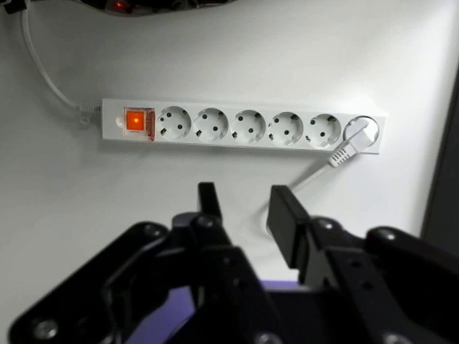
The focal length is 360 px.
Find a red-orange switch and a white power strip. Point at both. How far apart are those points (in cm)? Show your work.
Red-orange switch: pixel (134, 115), depth ≈ 42.8 cm
White power strip: pixel (268, 126), depth ≈ 41.6 cm
Gap across the image ≈ 15.6 cm
Depth gap = 42.8 - 41.6 = 1.2 cm
Straight-line distance = sqrt(gap across the image^2 + depth gap^2) = sqrt(15.6^2 + 1.2^2) = 15.6 cm
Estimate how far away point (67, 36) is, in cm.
43.1
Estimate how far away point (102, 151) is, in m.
0.472
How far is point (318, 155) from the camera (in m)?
0.463
